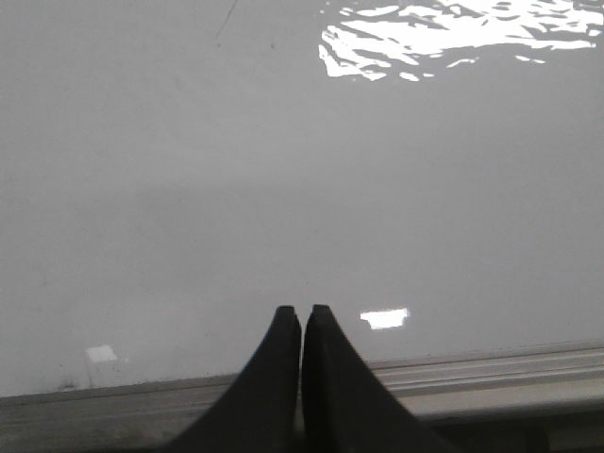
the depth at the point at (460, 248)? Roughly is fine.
16 centimeters
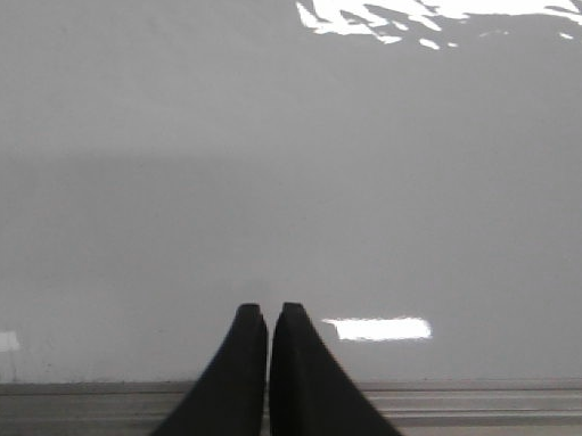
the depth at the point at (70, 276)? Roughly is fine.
16 centimeters
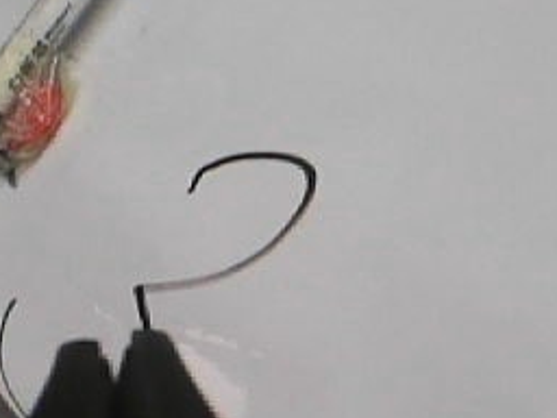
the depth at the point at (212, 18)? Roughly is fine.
37 centimeters
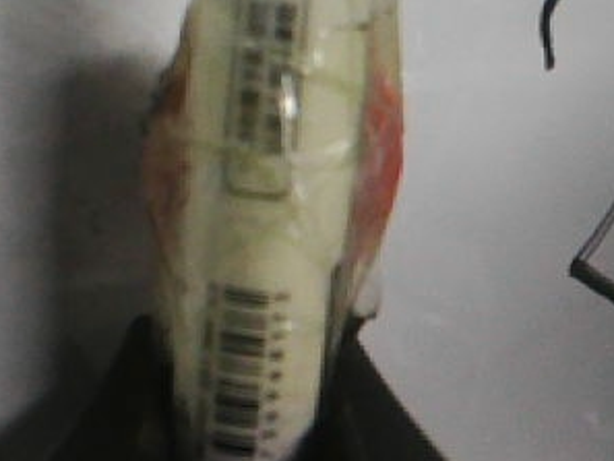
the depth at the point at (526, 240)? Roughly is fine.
16 centimeters
